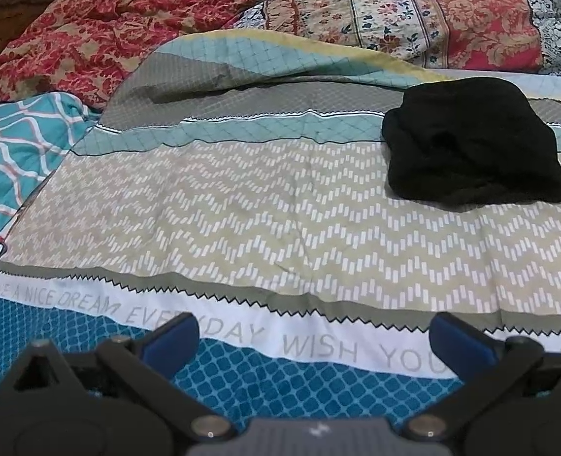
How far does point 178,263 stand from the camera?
353 millimetres

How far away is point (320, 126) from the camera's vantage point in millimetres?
537

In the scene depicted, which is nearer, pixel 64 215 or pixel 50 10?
pixel 64 215

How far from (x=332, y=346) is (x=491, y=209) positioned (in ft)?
0.78

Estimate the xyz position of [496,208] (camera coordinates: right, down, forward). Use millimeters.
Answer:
(236, -22, 354)

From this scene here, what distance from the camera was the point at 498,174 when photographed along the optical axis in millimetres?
348

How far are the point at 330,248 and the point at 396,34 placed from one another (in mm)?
492

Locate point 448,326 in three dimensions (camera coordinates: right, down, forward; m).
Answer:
(0.060, 0.036, 0.119)

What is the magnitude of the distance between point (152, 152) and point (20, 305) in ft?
1.05

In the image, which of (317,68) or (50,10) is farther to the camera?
(50,10)

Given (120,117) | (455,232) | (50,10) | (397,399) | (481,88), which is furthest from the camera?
(50,10)

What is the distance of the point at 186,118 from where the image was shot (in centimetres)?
64.3

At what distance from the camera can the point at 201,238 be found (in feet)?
1.25

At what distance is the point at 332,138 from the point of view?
50.9cm

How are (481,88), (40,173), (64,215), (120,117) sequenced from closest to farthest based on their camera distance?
(481,88), (64,215), (40,173), (120,117)

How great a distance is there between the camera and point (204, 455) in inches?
2.04

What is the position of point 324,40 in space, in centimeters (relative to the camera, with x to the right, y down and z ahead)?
(7.8, -36.0, 64.1)

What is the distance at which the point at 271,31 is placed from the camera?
0.68 meters

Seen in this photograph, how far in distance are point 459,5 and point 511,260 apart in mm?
563

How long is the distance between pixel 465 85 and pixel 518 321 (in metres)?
0.33

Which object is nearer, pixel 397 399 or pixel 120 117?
pixel 397 399

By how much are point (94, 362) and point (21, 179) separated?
0.64 meters

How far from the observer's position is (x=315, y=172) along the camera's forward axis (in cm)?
45.3
